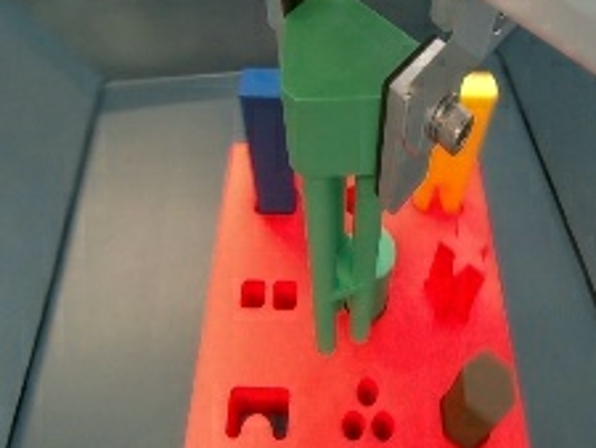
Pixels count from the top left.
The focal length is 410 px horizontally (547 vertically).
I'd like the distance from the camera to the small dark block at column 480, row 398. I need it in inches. 9.4 in
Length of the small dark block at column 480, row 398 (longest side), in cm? 5.2 cm
